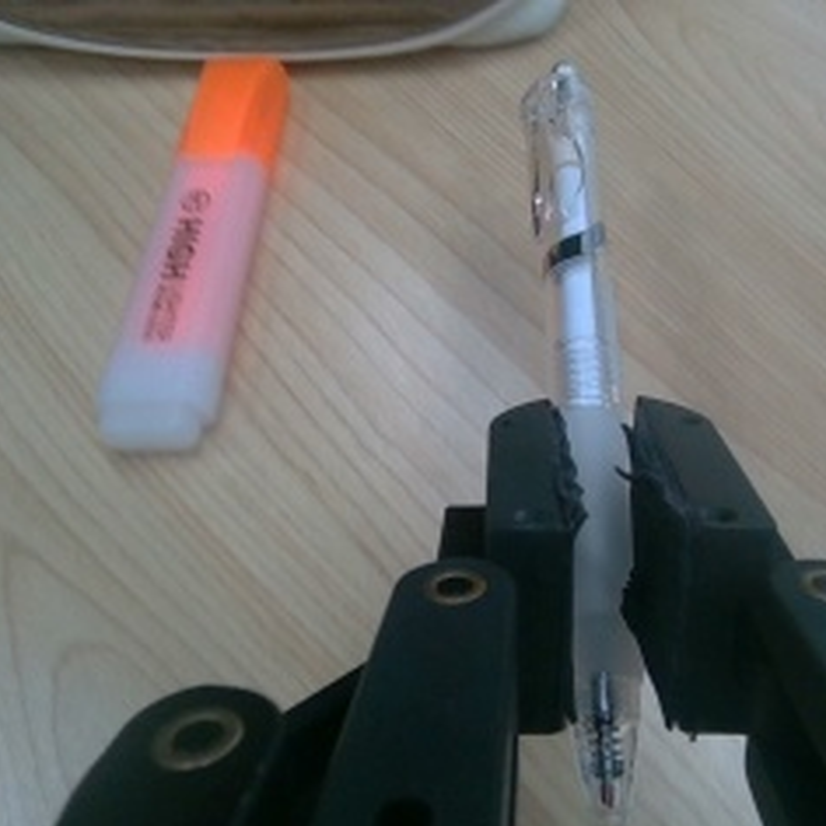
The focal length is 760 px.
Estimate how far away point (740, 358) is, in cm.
18.0
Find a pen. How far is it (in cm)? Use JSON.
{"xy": [558, 99], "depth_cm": 13.7}
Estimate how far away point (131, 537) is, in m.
0.161
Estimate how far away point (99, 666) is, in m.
0.149
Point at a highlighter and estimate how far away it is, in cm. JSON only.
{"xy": [159, 393], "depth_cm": 16.2}
